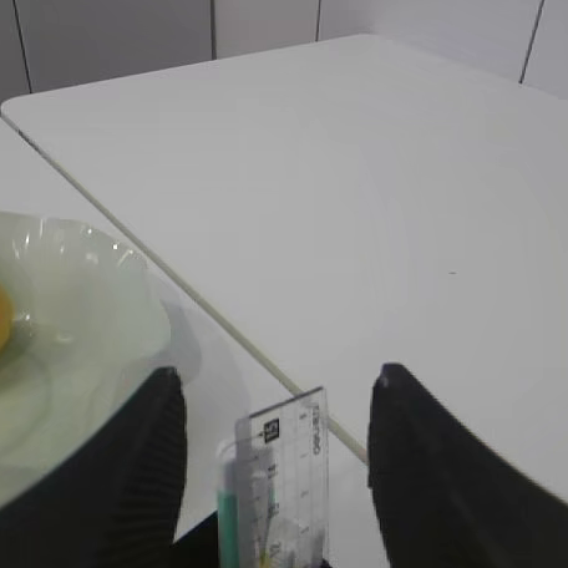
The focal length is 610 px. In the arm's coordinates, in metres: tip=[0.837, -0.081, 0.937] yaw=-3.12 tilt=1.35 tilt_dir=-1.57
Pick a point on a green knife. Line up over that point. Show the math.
Green knife: pixel (232, 517)
Spot straight below the gripper: (257, 519)
Error right in the image: about -0.006 m
Error up in the image: about 0.001 m
Image right, in the arm's axes = (cos(yaw), sin(yaw)) = (cos(-3.12), sin(-3.12)) = (-1.000, -0.022)
Image up, in the arm's axes = (-sin(yaw), cos(yaw)) = (0.022, -1.000)
Move = error right * image right + error up * image up = -0.006 * (-1.000, -0.022) + 0.001 * (0.022, -1.000) = (0.006, -0.001) m
Goal = tip + move = (0.837, -0.081) + (0.006, -0.001) = (0.843, -0.082) m
Distance to move = sqrt(0.006^2 + (-0.001)^2) = 0.006 m
Already lined up (within 0.02 m)? 0.006 < 0.02, so yes
